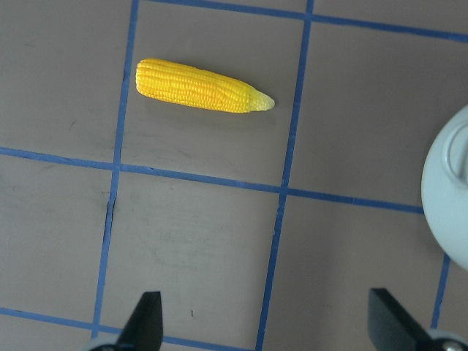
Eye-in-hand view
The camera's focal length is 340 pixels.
Input: would 60 cm of forward travel leave the gripper short of the corn at pixel (171, 82)
True or false?
Output: false
Input: To line the hand up with the corn at pixel (171, 82), how far left or right, and how far up or down?
Output: left by 9.5 cm / up by 14.9 cm
